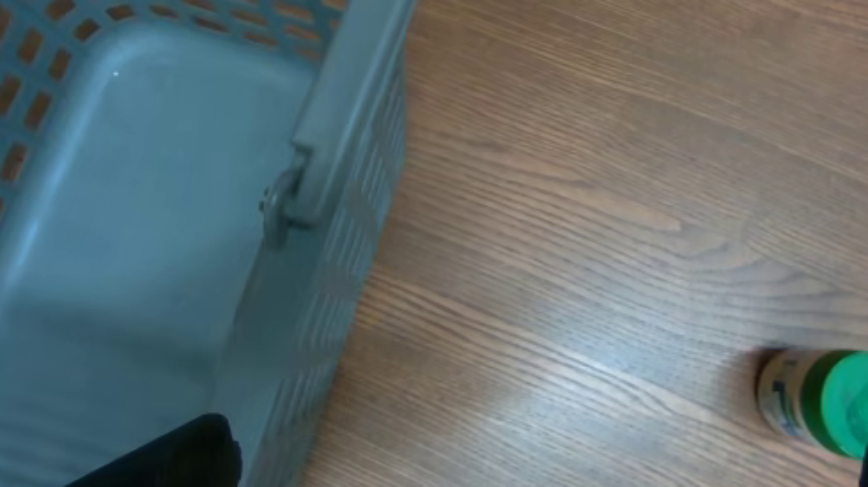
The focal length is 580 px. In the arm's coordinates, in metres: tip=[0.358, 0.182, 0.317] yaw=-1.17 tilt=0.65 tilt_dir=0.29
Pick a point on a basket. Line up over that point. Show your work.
Basket: pixel (178, 84)
Where the gripper would land: (480, 376)
Gap right in the picture ~ -0.227 m
Gap up in the picture ~ 0.207 m
Picture right, in the arm's axes = (cos(yaw), sin(yaw)) = (cos(-1.17), sin(-1.17)) = (0.390, -0.921)
Picture up, in the arm's axes = (-sin(yaw), cos(yaw)) = (0.921, 0.390)
Move = gap right * picture right + gap up * picture up = -0.227 * (0.390, -0.921) + 0.207 * (0.921, 0.390) = (0.102, 0.290) m
New position = tip + move = (0.358, 0.182) + (0.102, 0.290) = (0.460, 0.472) m
Length of the move = sqrt(0.102**2 + 0.290**2) = 0.307 m
Lined up already (within 0.02 m)? 0.307 >= 0.02, so no
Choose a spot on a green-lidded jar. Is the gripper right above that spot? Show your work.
Green-lidded jar: pixel (828, 392)
Where the gripper would land: (480, 376)
Gap right in the picture ~ 0.173 m
Gap up in the picture ~ -0.003 m
Picture right, in the arm's axes = (cos(yaw), sin(yaw)) = (cos(-1.17), sin(-1.17)) = (0.390, -0.921)
Picture up, in the arm's axes = (-sin(yaw), cos(yaw)) = (0.921, 0.390)
Move = gap right * picture right + gap up * picture up = 0.173 * (0.390, -0.921) + (-0.003) * (0.921, 0.390) = (0.065, -0.161) m
New position = tip + move = (0.358, 0.182) + (0.065, -0.161) = (0.423, 0.021) m
Length of the move = sqrt(0.065**2 + (-0.161)**2) = 0.174 m
Lined up (within 0.02 m)? 0.174 >= 0.02, so no
